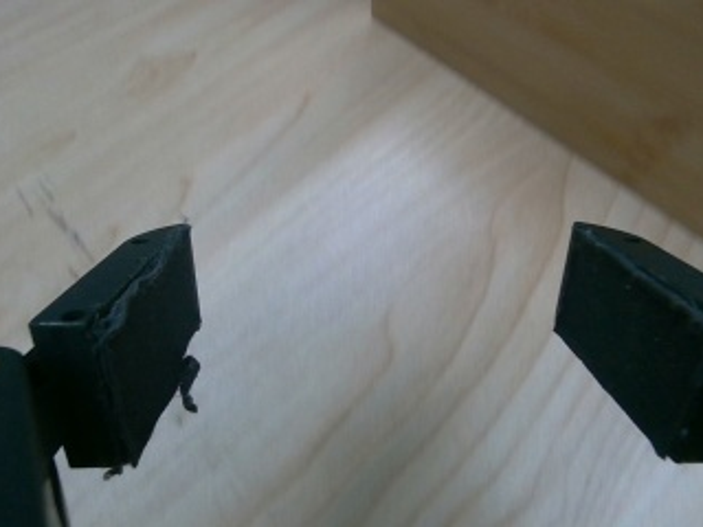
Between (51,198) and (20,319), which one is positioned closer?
(20,319)

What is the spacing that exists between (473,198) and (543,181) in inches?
1.12

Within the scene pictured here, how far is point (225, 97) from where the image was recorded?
0.210 m

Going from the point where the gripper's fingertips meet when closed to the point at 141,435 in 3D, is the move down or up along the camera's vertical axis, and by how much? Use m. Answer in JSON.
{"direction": "down", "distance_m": 0.026}

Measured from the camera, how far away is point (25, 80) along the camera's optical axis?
222mm

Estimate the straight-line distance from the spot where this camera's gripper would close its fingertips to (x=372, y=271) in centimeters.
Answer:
5.4

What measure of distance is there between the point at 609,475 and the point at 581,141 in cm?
11.7

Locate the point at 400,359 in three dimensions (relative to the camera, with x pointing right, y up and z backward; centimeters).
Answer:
(1.6, -3.0, -15.1)

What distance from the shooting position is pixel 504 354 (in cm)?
15.0

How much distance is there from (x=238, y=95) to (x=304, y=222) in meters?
0.076

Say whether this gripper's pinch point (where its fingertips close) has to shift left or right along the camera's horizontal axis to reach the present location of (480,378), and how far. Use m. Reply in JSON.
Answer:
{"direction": "right", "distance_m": 0.031}

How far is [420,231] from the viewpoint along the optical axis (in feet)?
0.568

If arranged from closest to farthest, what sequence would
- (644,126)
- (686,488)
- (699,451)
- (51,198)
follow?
(699,451)
(686,488)
(644,126)
(51,198)

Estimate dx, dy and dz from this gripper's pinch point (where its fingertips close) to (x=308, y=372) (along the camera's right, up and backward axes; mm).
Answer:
(-22, -32, -38)

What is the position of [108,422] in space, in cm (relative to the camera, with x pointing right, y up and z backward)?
(-3.7, -2.4, -7.1)

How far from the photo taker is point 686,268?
0.080 meters

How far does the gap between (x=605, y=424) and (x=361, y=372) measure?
0.239 feet

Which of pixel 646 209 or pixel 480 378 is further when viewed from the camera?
pixel 646 209

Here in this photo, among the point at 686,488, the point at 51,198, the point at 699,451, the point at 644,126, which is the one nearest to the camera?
the point at 699,451

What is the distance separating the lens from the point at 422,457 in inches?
5.38

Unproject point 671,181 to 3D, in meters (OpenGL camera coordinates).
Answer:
(0.108, 0.028, -0.161)

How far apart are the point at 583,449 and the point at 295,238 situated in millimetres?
113

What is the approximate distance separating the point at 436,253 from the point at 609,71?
8.2cm

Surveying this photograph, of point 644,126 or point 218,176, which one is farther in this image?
point 218,176

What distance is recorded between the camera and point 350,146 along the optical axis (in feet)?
0.636

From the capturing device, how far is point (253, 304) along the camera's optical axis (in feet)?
0.531

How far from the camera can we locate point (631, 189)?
0.578 ft
